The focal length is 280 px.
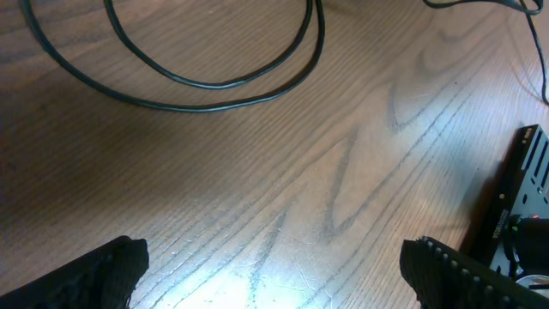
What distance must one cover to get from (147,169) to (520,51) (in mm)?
618

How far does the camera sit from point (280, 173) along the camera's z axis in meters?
0.235

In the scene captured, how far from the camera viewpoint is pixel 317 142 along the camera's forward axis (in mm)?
257

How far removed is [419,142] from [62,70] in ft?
1.111

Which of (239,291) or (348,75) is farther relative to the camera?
(348,75)

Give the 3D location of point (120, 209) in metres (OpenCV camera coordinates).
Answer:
(-0.101, 0.035, 0.179)

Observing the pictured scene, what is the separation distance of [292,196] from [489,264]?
0.247m

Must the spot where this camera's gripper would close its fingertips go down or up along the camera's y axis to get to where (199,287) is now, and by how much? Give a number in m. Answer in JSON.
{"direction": "down", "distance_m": 0.058}

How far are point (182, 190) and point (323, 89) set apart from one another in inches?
6.33

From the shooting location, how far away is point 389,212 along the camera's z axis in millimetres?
283

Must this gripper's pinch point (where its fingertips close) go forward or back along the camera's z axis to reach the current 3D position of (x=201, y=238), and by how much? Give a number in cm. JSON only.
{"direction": "forward", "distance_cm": 10.3}

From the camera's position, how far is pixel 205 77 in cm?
21.9

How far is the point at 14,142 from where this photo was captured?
16.1 cm

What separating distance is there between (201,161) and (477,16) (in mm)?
490

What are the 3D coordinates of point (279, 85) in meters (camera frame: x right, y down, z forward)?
(0.002, -0.062, 0.248)

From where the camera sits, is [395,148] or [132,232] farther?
[395,148]

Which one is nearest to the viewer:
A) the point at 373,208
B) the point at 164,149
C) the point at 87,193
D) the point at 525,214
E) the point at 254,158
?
the point at 87,193

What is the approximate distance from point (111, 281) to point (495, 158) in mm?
473

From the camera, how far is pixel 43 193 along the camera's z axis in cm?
16.3

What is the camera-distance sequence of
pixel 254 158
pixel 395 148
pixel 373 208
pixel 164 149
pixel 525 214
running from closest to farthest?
pixel 164 149 → pixel 254 158 → pixel 373 208 → pixel 395 148 → pixel 525 214

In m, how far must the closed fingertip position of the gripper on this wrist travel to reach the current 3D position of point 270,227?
0.130

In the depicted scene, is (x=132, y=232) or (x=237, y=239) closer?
(x=132, y=232)

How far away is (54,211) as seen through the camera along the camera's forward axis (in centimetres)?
16.4

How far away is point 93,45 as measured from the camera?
0.188m

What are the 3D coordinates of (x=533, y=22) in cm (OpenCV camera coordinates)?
(49.0, -25.1, 52.6)

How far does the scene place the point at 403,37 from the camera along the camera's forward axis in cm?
34.1

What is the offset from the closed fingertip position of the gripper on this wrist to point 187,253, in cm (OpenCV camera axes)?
(-6.1, 3.5, 9.7)
